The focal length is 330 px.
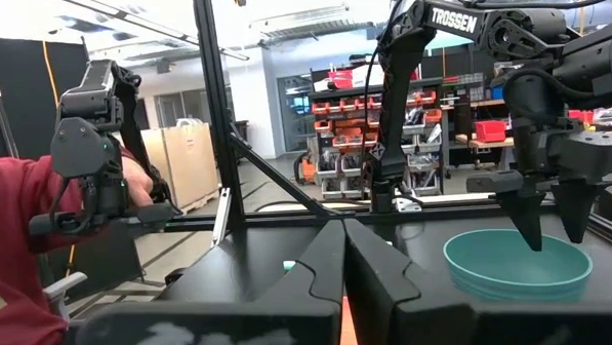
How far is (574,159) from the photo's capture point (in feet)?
1.13

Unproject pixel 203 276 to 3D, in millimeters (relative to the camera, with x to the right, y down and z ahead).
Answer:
(-178, 181, 575)

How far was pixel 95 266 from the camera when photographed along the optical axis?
2360 mm

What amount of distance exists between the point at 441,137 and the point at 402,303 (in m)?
2.29

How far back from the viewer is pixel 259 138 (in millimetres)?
5309

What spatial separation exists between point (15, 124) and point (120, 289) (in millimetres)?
1299

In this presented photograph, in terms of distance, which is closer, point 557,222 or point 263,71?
point 557,222

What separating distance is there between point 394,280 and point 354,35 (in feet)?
17.76

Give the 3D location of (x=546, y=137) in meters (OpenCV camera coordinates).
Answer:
(0.269, -0.040, 0.366)

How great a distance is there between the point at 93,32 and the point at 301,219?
4.92 m

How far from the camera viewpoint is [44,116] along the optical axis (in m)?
2.05

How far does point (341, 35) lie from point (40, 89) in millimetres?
4013

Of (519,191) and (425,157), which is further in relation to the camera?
(425,157)

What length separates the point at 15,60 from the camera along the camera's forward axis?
76.22 inches

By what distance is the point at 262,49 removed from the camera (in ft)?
16.88

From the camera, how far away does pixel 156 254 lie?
3.05m

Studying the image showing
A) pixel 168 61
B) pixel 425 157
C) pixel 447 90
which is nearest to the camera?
pixel 425 157

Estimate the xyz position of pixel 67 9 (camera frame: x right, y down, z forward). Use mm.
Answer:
(-2618, -1780, 3640)

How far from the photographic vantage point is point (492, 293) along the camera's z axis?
1.104 feet

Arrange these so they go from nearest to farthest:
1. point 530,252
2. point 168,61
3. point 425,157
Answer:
1. point 530,252
2. point 425,157
3. point 168,61

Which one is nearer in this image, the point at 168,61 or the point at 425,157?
the point at 425,157

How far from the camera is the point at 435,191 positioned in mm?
2289

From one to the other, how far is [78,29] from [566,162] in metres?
5.12
